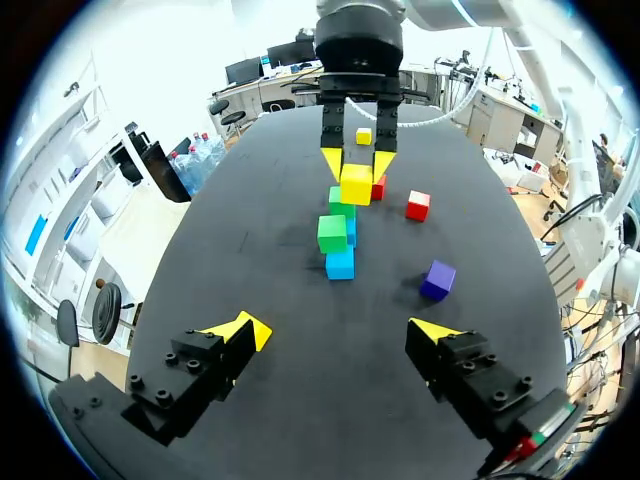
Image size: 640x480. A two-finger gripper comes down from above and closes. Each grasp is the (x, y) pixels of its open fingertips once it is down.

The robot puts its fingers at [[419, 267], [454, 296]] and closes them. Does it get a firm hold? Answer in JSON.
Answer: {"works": true}

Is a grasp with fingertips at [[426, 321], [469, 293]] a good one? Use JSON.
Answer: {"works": false, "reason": "slips"}

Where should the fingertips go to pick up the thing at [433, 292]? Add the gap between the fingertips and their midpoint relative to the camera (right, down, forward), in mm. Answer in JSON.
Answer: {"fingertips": [[416, 275], [453, 293]], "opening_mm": 52, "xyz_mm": [124, 47, 222]}

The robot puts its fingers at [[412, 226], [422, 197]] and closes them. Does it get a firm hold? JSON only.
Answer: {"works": true}

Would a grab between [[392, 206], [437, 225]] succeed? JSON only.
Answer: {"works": true}

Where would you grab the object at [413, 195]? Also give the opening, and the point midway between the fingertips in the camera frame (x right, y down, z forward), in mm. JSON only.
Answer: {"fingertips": [[400, 205], [433, 215]], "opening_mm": 52, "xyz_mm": [130, -51, 292]}

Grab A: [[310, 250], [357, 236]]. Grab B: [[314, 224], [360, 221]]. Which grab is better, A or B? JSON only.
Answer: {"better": "A", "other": "slips"}

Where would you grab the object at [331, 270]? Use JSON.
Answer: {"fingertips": [[312, 250], [362, 248]]}

